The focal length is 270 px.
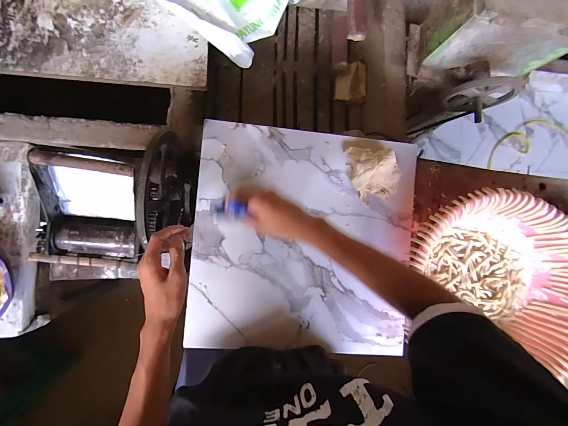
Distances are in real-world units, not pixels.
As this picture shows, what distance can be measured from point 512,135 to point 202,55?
1787 millimetres

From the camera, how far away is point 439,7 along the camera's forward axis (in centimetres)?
75.9

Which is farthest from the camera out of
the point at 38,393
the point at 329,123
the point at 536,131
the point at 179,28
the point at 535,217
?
the point at 536,131

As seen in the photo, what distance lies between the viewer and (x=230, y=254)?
0.598 metres

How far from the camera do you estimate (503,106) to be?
156.3 cm

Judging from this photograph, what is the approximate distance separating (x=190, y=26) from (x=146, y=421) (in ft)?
3.024

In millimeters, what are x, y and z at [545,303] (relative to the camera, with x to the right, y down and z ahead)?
(607, 209, 636)

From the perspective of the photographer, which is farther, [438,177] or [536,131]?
[536,131]

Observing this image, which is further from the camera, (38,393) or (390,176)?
(38,393)

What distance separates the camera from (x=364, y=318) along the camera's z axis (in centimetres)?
63.4

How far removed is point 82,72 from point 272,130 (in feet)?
1.959

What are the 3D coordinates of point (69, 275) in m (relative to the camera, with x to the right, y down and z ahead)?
(-0.601, 0.174, 0.767)

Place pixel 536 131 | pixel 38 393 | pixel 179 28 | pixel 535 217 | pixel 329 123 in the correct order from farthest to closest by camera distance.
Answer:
pixel 536 131 > pixel 38 393 > pixel 329 123 > pixel 179 28 > pixel 535 217

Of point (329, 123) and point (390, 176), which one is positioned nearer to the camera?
point (390, 176)

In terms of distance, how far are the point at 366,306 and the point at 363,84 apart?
0.800 metres

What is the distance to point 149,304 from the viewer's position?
0.386 m

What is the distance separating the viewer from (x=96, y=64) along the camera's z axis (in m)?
0.773

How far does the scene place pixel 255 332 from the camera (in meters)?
0.602

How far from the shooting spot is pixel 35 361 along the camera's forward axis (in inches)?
48.26

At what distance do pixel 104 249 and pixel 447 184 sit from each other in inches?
31.18

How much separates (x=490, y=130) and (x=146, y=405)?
6.473 feet

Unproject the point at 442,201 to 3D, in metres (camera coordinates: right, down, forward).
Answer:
(0.388, -0.029, 0.672)

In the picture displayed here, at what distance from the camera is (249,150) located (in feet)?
1.997
